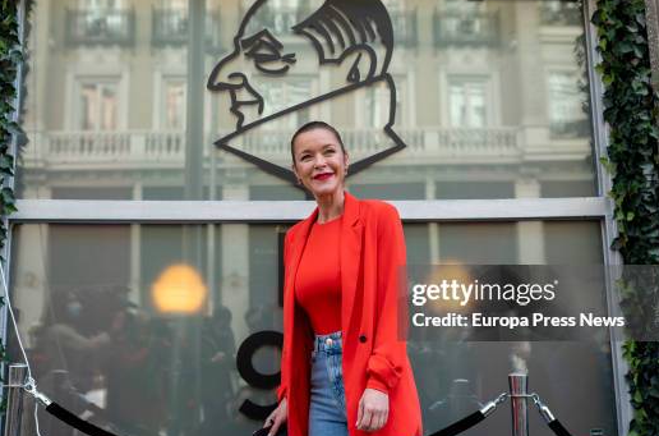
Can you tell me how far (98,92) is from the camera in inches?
193

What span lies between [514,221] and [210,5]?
2.61 m

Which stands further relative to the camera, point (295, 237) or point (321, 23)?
point (321, 23)

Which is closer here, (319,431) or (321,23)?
(319,431)

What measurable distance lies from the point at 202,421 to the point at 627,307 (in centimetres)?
282

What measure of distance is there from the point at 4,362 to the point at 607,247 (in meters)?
3.97

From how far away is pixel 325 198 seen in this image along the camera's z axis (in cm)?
296

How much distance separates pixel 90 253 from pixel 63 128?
91 cm

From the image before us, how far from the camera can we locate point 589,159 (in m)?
4.82

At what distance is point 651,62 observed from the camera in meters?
4.62

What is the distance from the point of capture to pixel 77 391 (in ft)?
14.8

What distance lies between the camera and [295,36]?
196 inches

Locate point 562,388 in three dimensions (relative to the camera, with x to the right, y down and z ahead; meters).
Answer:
(1.52, 1.11, 4.57)

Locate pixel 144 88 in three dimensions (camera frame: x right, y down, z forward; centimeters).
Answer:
(-129, -90, 491)

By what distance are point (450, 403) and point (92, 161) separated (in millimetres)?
2890

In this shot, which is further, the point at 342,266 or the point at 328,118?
the point at 328,118

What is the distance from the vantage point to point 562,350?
4.61m

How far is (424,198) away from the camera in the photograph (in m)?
4.77

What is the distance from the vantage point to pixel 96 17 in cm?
497

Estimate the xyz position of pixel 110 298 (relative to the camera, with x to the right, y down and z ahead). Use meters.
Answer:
(-1.44, 0.53, 4.62)

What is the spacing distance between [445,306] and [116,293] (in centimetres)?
215
